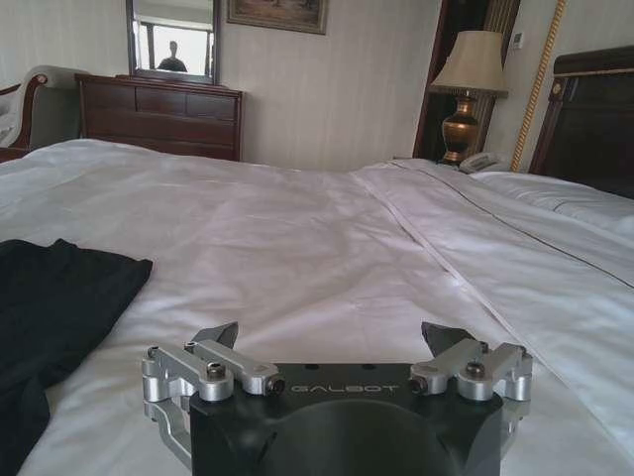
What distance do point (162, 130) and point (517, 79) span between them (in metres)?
2.389

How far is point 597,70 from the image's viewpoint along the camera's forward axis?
154.4cm

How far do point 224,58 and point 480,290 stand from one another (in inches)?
126.50

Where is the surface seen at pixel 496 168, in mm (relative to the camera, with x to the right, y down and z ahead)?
(959, -376, 2002)

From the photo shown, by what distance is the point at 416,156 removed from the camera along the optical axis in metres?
3.539

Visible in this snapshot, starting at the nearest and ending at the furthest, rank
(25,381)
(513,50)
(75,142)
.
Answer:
(25,381) < (75,142) < (513,50)

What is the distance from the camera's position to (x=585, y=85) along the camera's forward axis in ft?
5.318

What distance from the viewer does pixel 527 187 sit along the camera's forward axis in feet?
4.643

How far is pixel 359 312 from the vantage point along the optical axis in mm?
552

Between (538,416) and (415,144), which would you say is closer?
(538,416)

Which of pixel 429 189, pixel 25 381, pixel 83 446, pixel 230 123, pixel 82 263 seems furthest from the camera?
pixel 230 123

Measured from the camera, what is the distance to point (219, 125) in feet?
9.623

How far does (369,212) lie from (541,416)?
70.1 centimetres

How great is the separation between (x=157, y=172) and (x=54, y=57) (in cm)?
279.7

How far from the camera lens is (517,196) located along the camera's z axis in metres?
1.388

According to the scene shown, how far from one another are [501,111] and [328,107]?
1.572 meters

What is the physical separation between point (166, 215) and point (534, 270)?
2.304ft

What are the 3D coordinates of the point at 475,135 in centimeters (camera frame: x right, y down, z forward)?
(95.9, -62.0, 227.3)

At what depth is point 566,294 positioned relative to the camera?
1.761 ft

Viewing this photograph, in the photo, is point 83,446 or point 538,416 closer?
point 83,446

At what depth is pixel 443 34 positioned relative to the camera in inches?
125.33

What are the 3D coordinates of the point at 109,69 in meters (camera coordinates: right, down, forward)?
(-1.660, -1.398, 3.149)

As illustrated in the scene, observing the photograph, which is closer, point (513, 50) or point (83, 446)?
point (83, 446)
